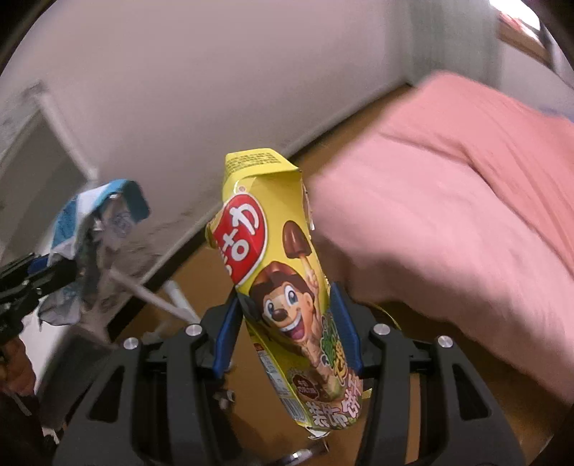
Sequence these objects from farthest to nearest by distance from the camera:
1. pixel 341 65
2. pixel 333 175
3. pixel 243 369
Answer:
pixel 341 65 → pixel 243 369 → pixel 333 175

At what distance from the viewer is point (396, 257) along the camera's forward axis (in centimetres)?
36.8

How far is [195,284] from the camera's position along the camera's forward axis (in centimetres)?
92.3

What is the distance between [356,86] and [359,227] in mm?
1425

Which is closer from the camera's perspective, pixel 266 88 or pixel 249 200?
pixel 249 200

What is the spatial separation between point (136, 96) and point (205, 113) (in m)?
0.300

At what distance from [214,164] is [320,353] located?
0.945 meters

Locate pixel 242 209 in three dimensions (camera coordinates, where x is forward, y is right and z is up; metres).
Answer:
(0.082, -0.017, 0.010)

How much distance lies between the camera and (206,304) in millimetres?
852

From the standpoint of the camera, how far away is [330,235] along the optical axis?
470 millimetres

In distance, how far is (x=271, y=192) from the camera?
9.1 centimetres

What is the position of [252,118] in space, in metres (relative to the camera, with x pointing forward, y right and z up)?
(0.909, -0.170, 0.541)

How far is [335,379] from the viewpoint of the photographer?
0.307 feet

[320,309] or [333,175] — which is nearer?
[320,309]

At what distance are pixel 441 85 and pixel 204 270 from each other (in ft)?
5.379

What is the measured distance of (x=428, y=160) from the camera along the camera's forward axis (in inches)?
19.93

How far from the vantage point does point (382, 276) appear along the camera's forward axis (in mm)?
416
